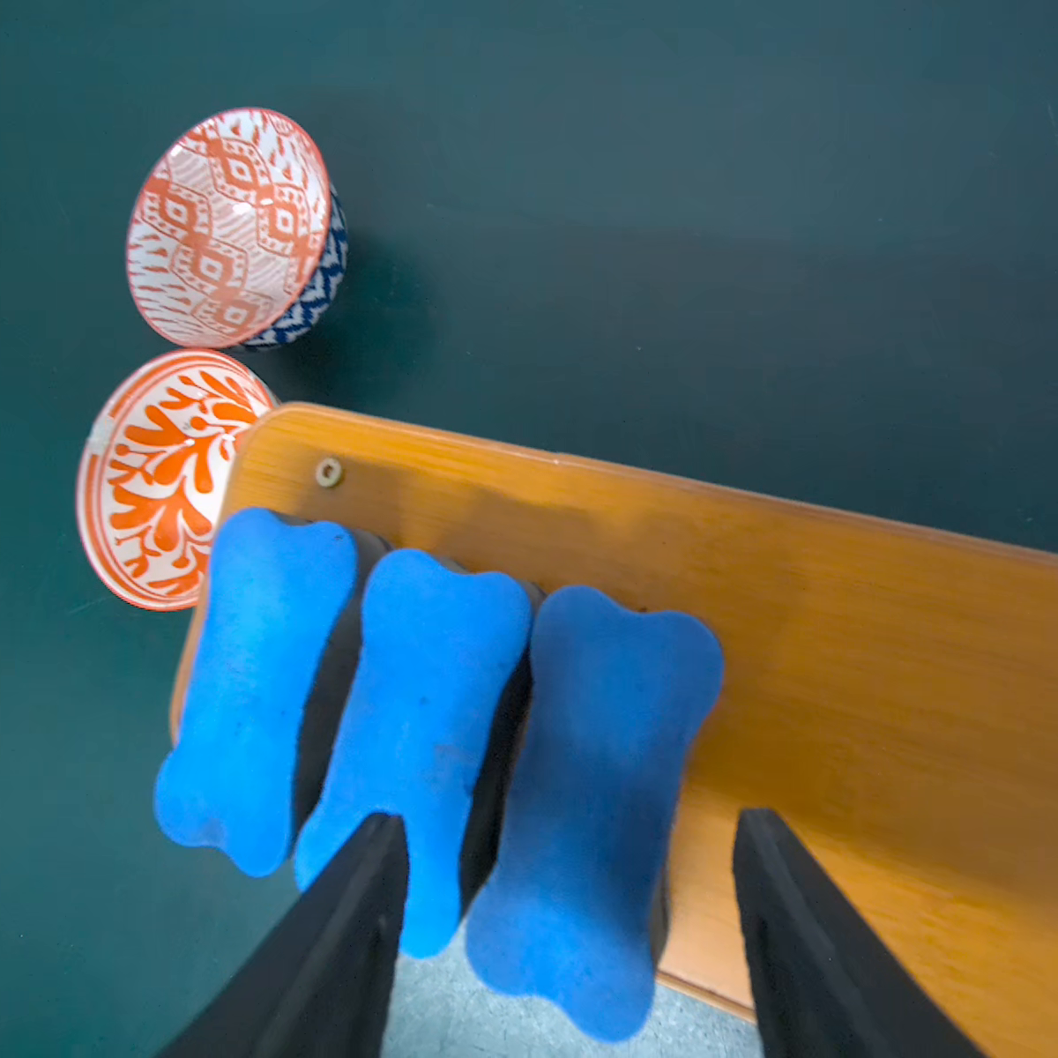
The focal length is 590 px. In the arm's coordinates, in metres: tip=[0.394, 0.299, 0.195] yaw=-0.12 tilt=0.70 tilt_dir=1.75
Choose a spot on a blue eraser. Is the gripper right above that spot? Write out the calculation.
Blue eraser: at (597, 778)
Going straight down, the gripper lands at: (583, 849)
Error right in the picture ≈ 0.003 m
Error up in the picture ≈ 0.011 m
Picture right, in the arm's axes = (cos(yaw), sin(yaw)) = (cos(-0.12), sin(-0.12)) = (0.993, -0.120)
Picture up, in the arm's axes = (-sin(yaw), cos(yaw)) = (0.120, 0.993)
Move = error right × picture right + error up × picture up = 0.003 × (0.993, -0.120) + 0.011 × (0.120, 0.993) = (0.004, 0.011) m
New position = tip + move = (0.394, 0.299) + (0.004, 0.011) = (0.398, 0.310) m
Length of the move = √(0.004² + 0.011²) = 0.012 m
Lined up (within 0.02 m)? 0.012 < 0.02, so yes
